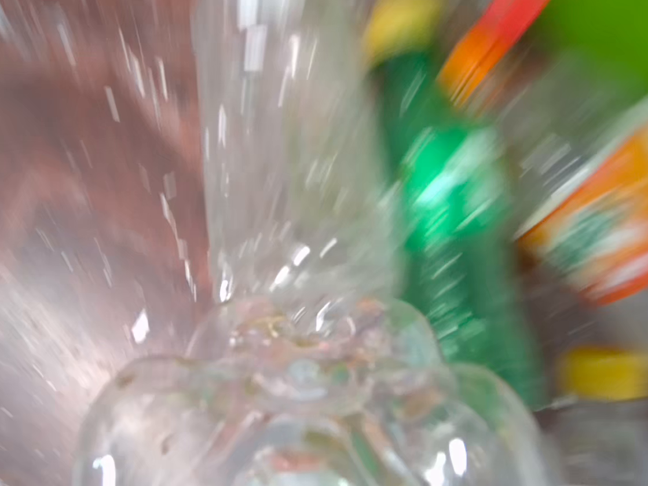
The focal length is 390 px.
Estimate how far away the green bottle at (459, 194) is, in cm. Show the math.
Physical size ≈ 3.8 cm
Edges: (402, 205), (505, 186)
Apparent size = sqrt((505 - 402)^2 + (205 - 186)^2) = 105 px
Distance from the camera = focal length * physical size / apparent size = 390 * 3.8 / 105 = 14.1 cm
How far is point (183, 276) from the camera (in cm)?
19.2
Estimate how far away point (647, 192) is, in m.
0.14
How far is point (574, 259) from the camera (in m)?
0.15
